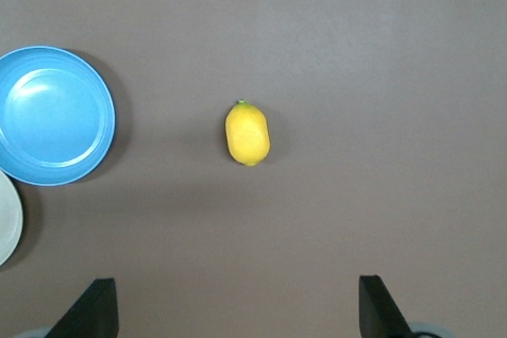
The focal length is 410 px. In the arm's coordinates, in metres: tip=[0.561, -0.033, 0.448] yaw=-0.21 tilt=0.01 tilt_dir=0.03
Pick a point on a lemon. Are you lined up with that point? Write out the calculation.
Lemon: at (248, 140)
Where the gripper would land: (250, 144)
Error right in the image ≈ -0.004 m
Error up in the image ≈ 0.005 m
Image right, in the arm's axes = (cos(yaw), sin(yaw)) = (cos(-0.21), sin(-0.21)) = (0.978, -0.208)
Image up, in the arm's axes = (-sin(yaw), cos(yaw)) = (0.208, 0.978)
Move = error right · image right + error up · image up = -0.004 · (0.978, -0.208) + 0.005 · (0.208, 0.978) = (-0.003, 0.006) m
Target = tip + move = (0.561, -0.033) + (-0.003, 0.006) = (0.558, -0.027) m
Length of the move = √((-0.003)² + 0.006²) = 0.007 m
Lined up (within 0.02 m)? 0.007 < 0.02, so yes
